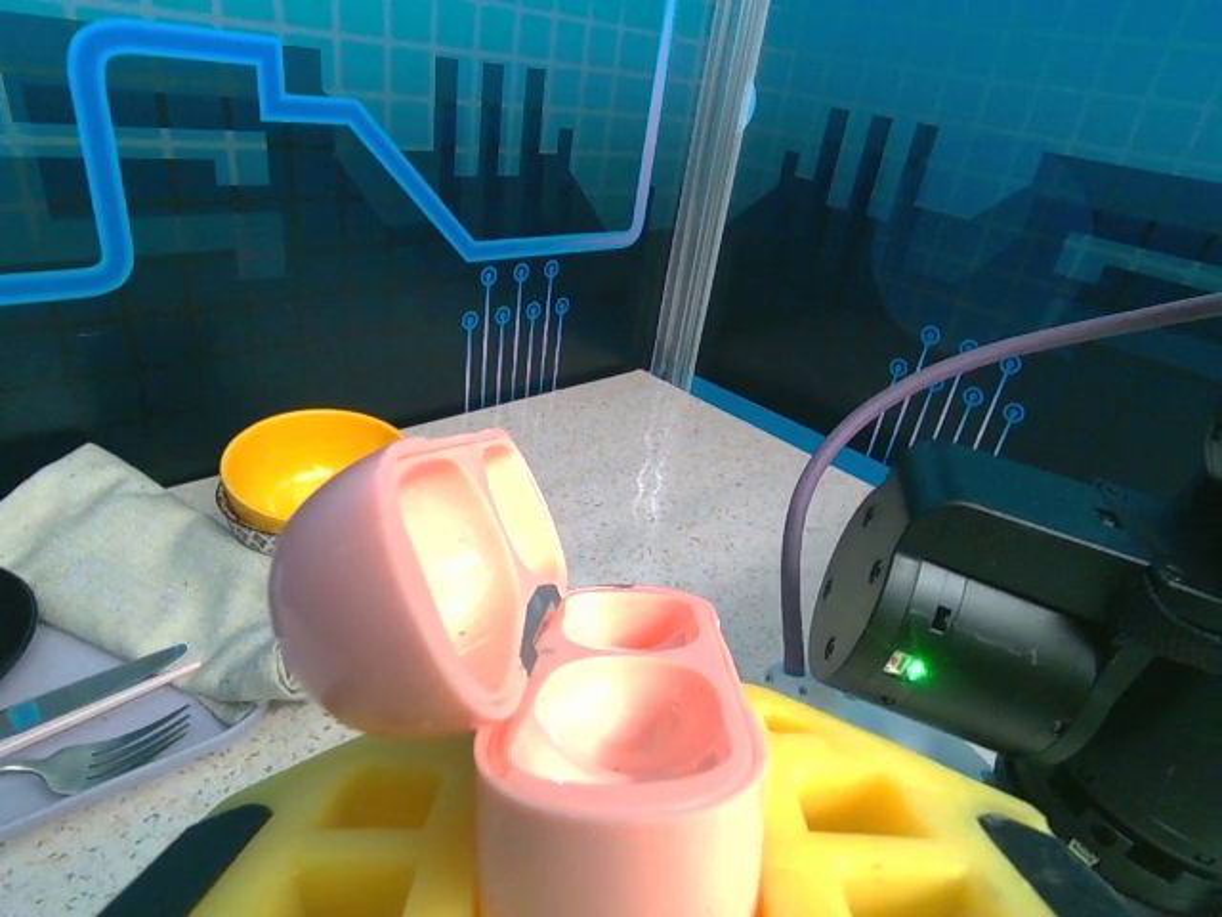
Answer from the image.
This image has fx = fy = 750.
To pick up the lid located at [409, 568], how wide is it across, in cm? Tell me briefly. Looks like 2.3cm.
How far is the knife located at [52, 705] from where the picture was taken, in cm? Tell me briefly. Close to 34.6cm.
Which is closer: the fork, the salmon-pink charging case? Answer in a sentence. The salmon-pink charging case sits closer.
